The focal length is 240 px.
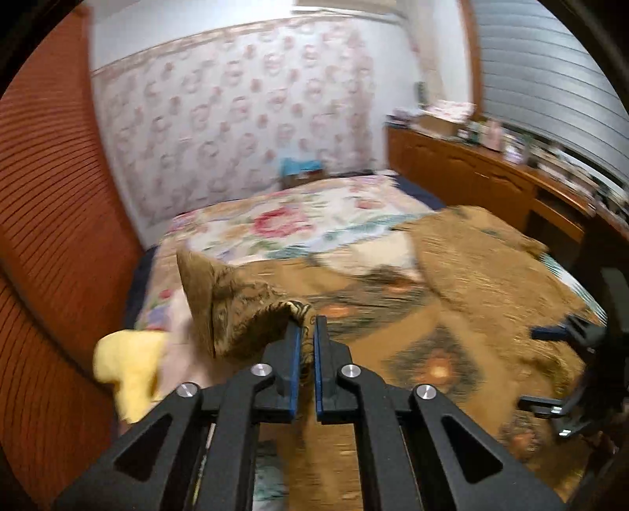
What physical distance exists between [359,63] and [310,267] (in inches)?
82.25

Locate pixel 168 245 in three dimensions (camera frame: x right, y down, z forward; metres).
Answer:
(-0.643, -0.089, 0.983)

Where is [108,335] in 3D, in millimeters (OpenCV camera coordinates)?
(-410, 146, 356)

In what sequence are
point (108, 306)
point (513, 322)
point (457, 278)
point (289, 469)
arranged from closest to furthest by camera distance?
point (289, 469) → point (513, 322) → point (457, 278) → point (108, 306)

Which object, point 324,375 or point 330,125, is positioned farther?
point 330,125

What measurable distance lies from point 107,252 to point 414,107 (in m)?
2.600

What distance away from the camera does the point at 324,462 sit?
0.554 feet

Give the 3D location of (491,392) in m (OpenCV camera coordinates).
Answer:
(0.202, 0.141, 0.183)

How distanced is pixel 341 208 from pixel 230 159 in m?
1.135

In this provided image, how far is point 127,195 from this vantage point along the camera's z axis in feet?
5.111

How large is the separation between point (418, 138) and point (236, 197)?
1.565 m

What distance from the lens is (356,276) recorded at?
1.169ft

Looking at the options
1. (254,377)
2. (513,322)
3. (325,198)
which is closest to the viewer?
(254,377)

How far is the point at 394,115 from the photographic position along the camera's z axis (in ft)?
5.814

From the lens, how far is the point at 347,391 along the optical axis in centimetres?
7.2

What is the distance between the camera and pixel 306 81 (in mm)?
1528

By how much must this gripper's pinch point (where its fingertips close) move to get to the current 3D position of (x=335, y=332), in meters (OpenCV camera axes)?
(0.031, 0.044, 0.146)

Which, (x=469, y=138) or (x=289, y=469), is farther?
(x=469, y=138)

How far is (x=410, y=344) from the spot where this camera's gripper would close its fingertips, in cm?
18.5

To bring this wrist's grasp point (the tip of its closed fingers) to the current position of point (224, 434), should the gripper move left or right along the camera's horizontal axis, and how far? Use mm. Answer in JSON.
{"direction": "left", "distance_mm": 22}

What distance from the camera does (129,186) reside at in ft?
5.004

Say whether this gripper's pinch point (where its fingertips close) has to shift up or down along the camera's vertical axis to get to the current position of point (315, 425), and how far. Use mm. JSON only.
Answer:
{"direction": "down", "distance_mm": 118}

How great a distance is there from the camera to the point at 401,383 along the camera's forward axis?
22.2 cm

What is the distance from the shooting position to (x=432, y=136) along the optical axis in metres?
1.466

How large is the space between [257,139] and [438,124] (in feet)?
4.609

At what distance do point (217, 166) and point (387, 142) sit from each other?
1.534m

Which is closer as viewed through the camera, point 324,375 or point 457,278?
point 324,375
